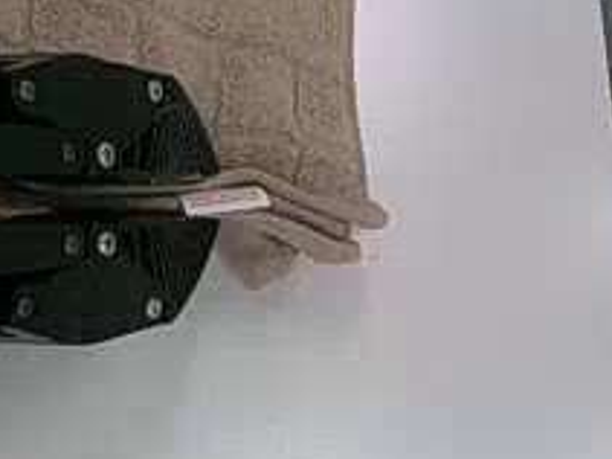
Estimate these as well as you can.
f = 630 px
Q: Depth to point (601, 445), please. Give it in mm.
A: 332 mm
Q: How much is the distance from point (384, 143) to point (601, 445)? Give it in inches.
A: 8.4 in
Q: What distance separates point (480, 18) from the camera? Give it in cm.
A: 34.2 cm
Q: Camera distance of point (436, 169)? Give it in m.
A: 0.295 m
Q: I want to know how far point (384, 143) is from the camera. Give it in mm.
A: 276 mm
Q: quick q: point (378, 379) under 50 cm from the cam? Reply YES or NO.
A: YES
